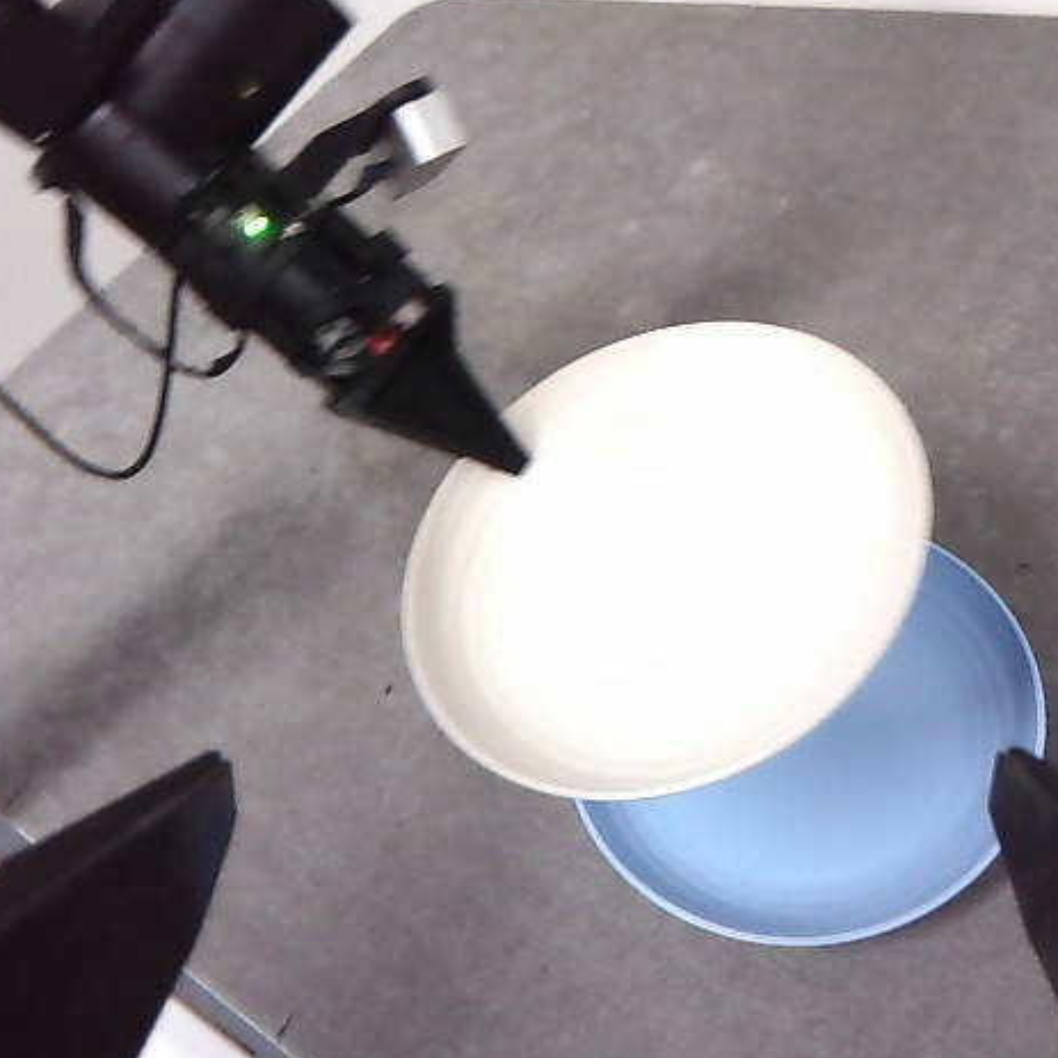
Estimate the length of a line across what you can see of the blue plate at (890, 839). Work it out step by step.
Actual size ≈ 17.5 cm
Edges: (674, 914), (1032, 660)
Size in the image = sqrt((1032 - 674)^2 + (914 - 660)^2) = 439 px
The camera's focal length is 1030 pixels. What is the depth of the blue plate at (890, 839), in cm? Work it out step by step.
Distance from the camera = focal length * actual size / size in the image = 1030 * 17.5 / 439 = 41.1 cm
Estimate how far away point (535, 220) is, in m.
0.729
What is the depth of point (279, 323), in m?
0.356
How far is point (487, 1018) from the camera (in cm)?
41.6
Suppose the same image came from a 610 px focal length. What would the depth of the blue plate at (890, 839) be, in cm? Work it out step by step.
Distance from the camera = focal length * actual size / size in the image = 610 * 17.5 / 439 = 24.3 cm
